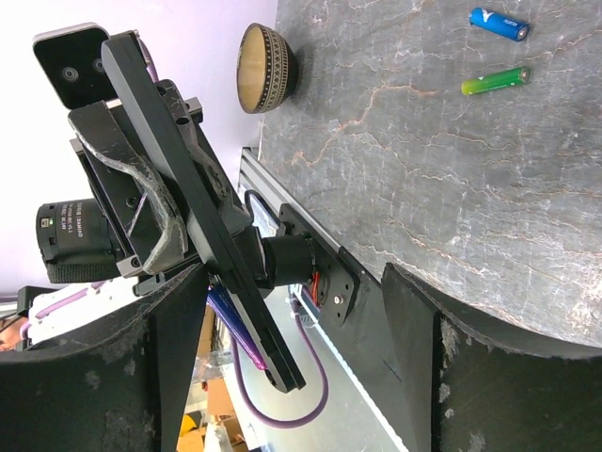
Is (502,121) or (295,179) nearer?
(502,121)

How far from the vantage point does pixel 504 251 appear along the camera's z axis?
24.9 cm

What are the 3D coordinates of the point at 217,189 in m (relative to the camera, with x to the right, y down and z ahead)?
(-0.030, -0.014, 0.136)

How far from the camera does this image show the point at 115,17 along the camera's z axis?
509 millimetres

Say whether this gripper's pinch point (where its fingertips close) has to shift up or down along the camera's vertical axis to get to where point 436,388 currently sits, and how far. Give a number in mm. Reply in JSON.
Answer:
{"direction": "down", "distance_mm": 23}

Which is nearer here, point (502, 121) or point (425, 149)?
point (502, 121)

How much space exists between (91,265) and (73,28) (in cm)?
16.0

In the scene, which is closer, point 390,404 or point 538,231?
point 538,231

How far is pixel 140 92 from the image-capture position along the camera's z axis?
130 mm

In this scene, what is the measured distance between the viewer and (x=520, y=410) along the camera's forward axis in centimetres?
6.0

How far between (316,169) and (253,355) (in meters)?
0.337

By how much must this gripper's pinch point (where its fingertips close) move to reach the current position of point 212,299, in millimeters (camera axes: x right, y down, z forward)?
(-34, 13, 5)

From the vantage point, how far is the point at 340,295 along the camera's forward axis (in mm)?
414

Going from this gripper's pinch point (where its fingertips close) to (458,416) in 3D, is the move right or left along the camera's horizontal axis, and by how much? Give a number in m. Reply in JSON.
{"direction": "right", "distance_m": 0.038}

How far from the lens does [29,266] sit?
0.642m

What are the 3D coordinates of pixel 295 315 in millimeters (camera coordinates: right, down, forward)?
(-5, 128, 527)

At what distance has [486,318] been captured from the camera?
8.9 cm

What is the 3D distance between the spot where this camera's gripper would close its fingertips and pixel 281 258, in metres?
0.284

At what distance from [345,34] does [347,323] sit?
317 millimetres

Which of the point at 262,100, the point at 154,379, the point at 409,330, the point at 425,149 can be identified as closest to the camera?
the point at 154,379

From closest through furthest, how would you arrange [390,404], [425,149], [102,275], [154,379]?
[154,379], [102,275], [425,149], [390,404]

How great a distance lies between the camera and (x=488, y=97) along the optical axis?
0.253 metres

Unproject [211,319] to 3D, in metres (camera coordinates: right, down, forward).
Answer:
(-0.232, 0.245, 0.968)

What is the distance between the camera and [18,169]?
0.555 m

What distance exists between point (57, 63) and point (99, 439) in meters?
0.219

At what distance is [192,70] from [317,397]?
0.529 meters

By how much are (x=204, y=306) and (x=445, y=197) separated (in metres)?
0.218
